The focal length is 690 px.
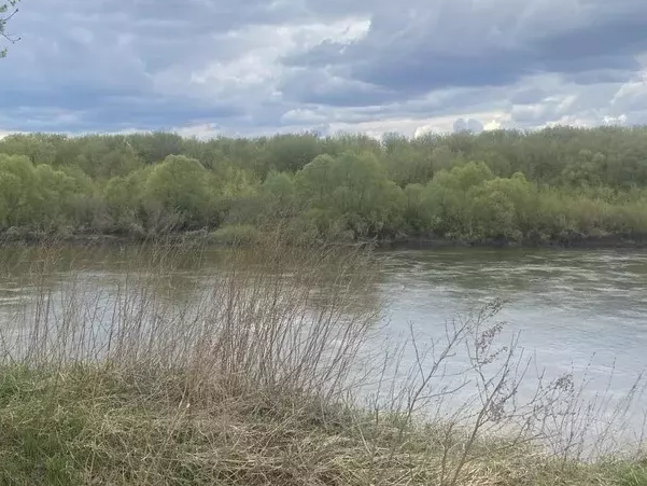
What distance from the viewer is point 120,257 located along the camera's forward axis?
700cm

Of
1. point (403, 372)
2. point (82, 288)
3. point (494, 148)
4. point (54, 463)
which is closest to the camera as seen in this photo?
point (54, 463)

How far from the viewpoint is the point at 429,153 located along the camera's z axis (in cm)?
6457

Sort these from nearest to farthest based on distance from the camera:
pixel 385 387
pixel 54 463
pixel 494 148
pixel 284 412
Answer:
pixel 54 463
pixel 284 412
pixel 385 387
pixel 494 148

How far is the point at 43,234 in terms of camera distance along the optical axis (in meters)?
6.94

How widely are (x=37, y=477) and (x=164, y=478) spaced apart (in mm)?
757

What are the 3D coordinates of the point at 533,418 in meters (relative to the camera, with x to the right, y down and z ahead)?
(1.85, 1.56, 6.46)

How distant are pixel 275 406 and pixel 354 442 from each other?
695mm

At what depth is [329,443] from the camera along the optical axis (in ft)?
15.8

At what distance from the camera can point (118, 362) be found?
224 inches

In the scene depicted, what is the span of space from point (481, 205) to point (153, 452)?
40710 mm

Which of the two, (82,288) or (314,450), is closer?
(314,450)

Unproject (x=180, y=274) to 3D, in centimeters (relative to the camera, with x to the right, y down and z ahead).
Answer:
(-142, 31, 669)

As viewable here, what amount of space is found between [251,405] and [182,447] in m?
0.95

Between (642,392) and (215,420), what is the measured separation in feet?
35.1

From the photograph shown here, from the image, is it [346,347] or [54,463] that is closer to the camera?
[54,463]

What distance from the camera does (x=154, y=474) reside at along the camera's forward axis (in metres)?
4.09

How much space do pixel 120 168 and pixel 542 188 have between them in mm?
34140

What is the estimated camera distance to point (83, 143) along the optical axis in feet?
212

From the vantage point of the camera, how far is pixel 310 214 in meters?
8.99

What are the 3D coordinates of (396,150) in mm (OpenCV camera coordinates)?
(6722, -8733, 65748)

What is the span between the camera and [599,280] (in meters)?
28.1

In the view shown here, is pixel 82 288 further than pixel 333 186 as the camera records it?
No
